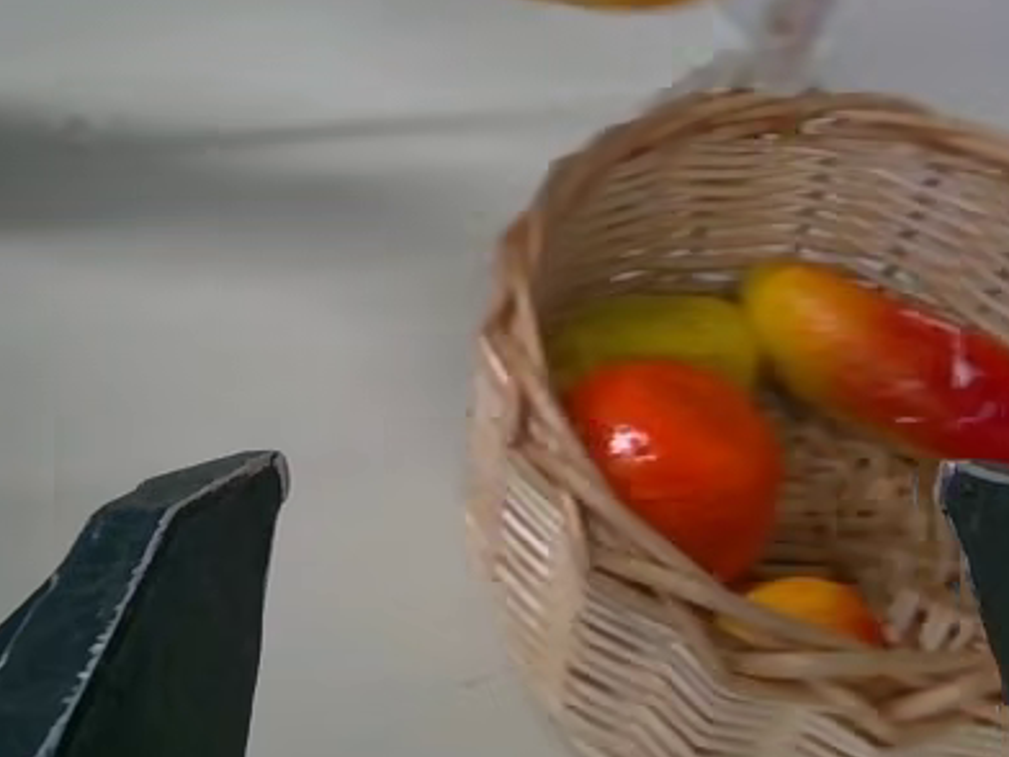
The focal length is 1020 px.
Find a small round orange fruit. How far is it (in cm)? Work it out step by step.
Pixel: (678, 439)
Edges: (592, 372), (773, 521)
Apparent size = sqrt((773 - 592)^2 + (521 - 372)^2) = 234 px
Physical size: about 6.0 cm
Distance from the camera = focal length * physical size / apparent size = 1020 * 6.0 / 234 = 26.2 cm
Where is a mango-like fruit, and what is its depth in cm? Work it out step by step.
Pixel: (860, 351)
Edges: (875, 433), (928, 310)
Apparent size = sqrt((928 - 875)^2 + (433 - 310)^2) = 134 px
Physical size: about 4.4 cm
Distance from the camera = focal length * physical size / apparent size = 1020 * 4.4 / 134 = 33.5 cm
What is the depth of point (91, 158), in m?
0.393
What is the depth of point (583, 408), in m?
0.258
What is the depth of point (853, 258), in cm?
34.1
